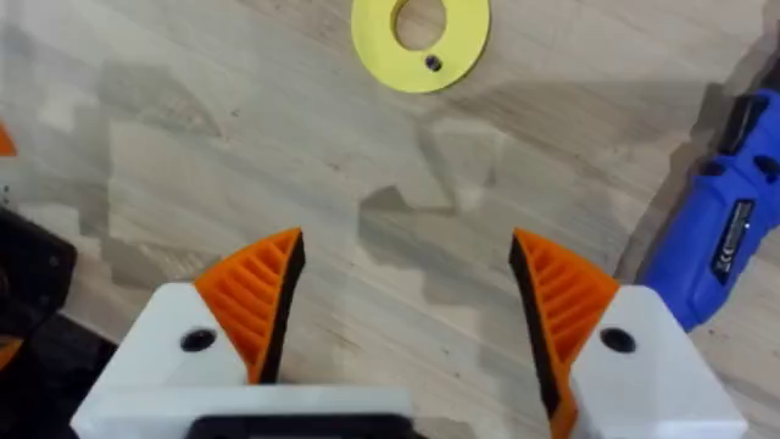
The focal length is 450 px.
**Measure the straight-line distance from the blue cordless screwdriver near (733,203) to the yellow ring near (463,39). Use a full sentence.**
The blue cordless screwdriver near (733,203) and the yellow ring near (463,39) are 18.5 centimetres apart.

